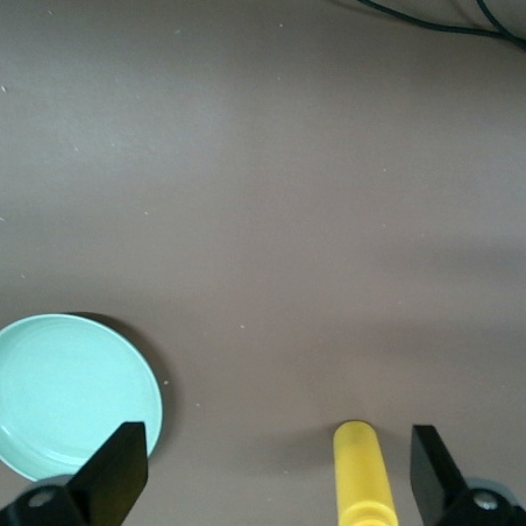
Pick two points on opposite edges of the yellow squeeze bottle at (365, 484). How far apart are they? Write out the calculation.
Real size ~ 4.9 cm
Endpoints: (335, 486), (389, 483)
Apparent size = sqrt((389 - 335)**2 + (486 - 483)**2) = 54 px
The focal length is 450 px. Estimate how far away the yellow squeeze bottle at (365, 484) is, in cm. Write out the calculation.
Depth = focal length * real size / apparent size = 450 * 4.9 / 54 = 40.8 cm
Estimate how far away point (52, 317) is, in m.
0.447
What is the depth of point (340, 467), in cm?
42.8
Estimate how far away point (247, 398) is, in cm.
48.9
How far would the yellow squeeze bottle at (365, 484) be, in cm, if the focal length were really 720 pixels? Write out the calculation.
Depth = focal length * real size / apparent size = 720 * 4.9 / 54 = 65.3 cm
